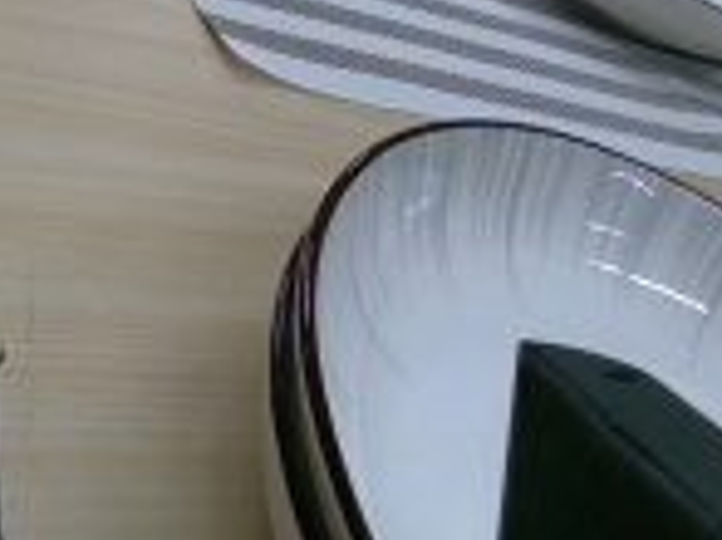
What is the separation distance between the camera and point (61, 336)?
17.2 centimetres

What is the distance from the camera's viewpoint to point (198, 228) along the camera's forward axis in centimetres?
21.3

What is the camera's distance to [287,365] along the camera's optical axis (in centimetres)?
14.0

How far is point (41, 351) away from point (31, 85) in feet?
0.238

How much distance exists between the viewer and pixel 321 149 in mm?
260

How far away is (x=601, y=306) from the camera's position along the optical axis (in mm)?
234

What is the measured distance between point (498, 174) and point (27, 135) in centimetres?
9.2

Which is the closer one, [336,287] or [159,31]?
[336,287]

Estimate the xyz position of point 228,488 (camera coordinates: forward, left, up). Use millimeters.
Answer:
(169, 21, -35)

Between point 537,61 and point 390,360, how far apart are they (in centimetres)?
20.7

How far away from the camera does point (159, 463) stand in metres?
0.164

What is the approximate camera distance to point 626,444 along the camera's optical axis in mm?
85

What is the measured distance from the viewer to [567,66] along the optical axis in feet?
1.267

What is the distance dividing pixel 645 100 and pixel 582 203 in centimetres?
19.1

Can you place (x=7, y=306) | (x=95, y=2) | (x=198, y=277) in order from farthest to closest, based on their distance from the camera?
(x=95, y=2)
(x=198, y=277)
(x=7, y=306)

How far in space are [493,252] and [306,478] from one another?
9.7 cm

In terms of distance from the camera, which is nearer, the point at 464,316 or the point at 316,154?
the point at 464,316

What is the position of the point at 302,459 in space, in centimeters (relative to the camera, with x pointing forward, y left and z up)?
(13.1, 0.8, -2.3)

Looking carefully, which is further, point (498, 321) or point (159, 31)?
point (159, 31)

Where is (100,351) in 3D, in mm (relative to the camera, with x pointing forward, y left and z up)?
(174, 44, -13)

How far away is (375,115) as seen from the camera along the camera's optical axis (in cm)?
28.8

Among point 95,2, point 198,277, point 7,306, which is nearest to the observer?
point 7,306

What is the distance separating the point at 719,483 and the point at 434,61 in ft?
0.864
